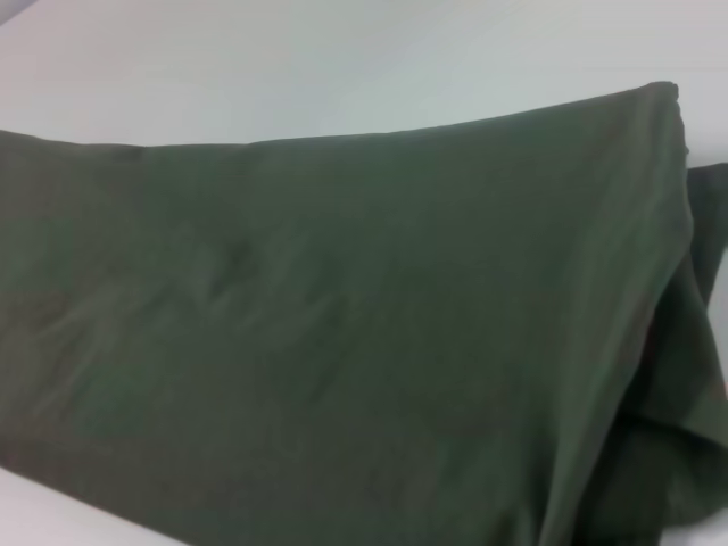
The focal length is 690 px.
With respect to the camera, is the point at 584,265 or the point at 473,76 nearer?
the point at 584,265

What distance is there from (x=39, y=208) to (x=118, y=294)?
5.68 inches

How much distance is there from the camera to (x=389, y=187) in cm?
36.3

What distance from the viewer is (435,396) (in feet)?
0.859

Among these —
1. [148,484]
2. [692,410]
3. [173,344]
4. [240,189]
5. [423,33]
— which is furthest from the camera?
[423,33]

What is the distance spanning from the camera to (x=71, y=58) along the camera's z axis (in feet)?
2.245

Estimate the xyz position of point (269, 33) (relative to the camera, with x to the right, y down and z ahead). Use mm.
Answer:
(-85, -203, 580)

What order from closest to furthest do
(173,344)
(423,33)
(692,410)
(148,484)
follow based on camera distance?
1. (692,410)
2. (148,484)
3. (173,344)
4. (423,33)

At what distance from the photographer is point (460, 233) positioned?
32.0cm

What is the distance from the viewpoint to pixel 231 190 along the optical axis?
410 millimetres

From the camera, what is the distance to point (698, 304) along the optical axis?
0.254 m

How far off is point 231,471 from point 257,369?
48 mm

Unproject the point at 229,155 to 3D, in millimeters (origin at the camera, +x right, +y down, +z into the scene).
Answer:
(-91, -77, 443)

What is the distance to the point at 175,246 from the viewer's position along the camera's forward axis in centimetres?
38.6

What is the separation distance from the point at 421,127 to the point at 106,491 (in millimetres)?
251

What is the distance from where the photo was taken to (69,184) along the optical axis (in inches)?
18.88

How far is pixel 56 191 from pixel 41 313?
133mm

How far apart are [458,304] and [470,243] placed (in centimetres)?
3.6

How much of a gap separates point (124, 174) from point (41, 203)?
0.204 feet

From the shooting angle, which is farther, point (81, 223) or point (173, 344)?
point (81, 223)

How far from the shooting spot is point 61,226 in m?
0.441

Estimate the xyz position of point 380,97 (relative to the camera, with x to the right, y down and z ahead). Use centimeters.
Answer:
(0.6, -11.5, 44.3)
